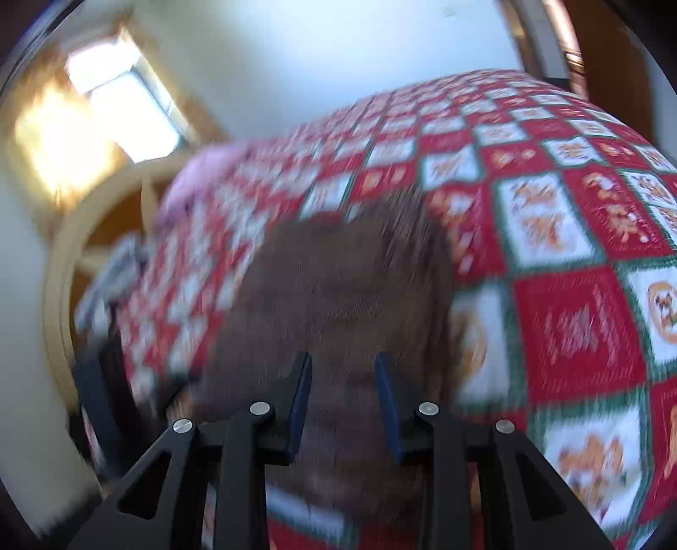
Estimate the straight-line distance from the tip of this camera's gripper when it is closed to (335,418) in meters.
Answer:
0.04

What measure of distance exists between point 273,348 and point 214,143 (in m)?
2.00

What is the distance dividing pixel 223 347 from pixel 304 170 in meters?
0.46

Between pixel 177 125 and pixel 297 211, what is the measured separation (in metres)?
1.87

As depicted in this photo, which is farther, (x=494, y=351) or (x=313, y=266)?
(x=313, y=266)

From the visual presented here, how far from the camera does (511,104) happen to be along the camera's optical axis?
1.149 feet

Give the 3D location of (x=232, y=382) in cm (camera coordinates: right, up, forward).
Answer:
(-8.5, -7.1, 18.2)

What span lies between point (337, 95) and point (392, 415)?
2250mm

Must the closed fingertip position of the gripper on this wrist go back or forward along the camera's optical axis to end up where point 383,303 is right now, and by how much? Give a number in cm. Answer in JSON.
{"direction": "forward", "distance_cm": 5.1}

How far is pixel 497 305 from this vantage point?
160 millimetres

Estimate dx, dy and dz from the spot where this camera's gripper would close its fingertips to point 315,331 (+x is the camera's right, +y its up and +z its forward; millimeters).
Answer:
(-20, 8, 58)

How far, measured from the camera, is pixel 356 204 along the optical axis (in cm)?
33.2

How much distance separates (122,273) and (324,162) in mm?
965

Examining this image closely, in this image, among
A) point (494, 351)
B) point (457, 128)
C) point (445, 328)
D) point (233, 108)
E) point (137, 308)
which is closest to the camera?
point (494, 351)

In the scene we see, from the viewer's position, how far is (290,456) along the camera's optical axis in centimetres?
6.3

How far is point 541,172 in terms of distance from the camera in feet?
0.69

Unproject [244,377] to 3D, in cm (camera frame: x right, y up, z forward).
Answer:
(-7.3, -6.6, 18.2)

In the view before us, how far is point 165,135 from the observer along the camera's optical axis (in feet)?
4.41

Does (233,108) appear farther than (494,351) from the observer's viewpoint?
Yes

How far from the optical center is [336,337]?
0.574ft

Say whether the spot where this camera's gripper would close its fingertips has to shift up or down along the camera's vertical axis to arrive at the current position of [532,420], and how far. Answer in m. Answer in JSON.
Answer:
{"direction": "down", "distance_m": 0.037}

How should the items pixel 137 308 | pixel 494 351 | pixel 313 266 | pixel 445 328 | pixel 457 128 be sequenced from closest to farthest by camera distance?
pixel 494 351, pixel 445 328, pixel 313 266, pixel 457 128, pixel 137 308

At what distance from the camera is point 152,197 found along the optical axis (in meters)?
1.20

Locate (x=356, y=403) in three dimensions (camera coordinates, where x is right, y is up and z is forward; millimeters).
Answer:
(8, -63, 136)

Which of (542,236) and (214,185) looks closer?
(542,236)

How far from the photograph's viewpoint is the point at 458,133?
0.35 metres

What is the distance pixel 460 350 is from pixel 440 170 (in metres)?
0.25
